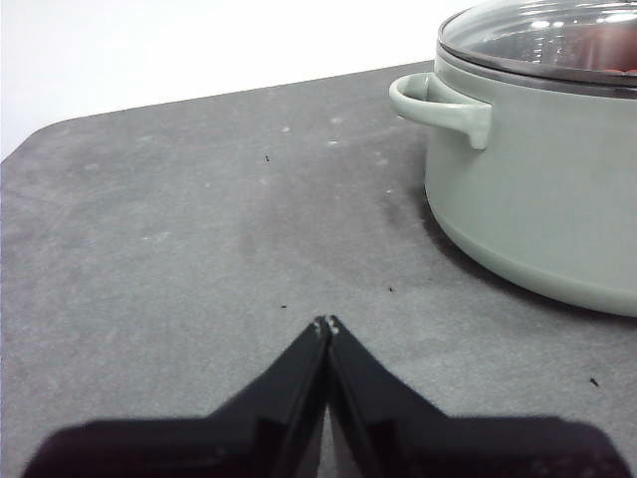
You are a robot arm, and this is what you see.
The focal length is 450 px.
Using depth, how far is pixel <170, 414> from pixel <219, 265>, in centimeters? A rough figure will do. 13 cm
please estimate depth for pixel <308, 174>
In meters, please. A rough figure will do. 0.46 m
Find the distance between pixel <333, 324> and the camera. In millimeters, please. 127 mm
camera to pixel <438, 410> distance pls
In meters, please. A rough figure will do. 0.08 m
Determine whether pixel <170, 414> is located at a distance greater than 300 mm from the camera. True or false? false
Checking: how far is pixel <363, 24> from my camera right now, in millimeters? 726 mm
